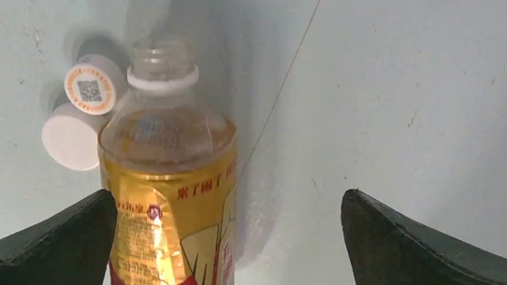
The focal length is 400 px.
Camera distance of the white bottle cap at (94, 83)? Use cm. Tell me briefly. -> About 20.6 centimetres.
Camera distance of the small white cap at (69, 132)? Use cm. Tell me briefly. -> About 22.6 centimetres.
L/R offset to the white bottle cap at (94, 83) from the tips? Use cm. Tell me briefly. -> Best guess: 6.8 centimetres to the left.
Sideways move to line up with the small white cap at (69, 132), please. Use cm. Tell me briefly. -> Something like 8.9 centimetres to the left.
